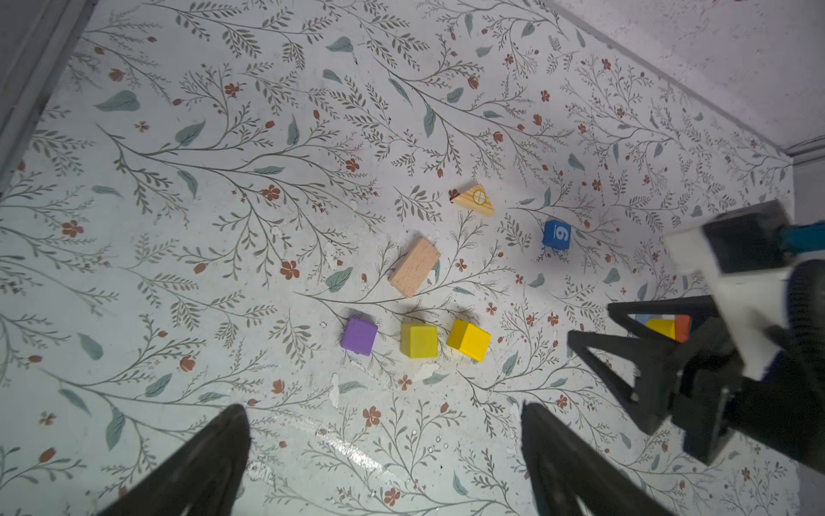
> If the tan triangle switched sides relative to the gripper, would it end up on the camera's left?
yes
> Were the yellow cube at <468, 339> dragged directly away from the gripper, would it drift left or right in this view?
right
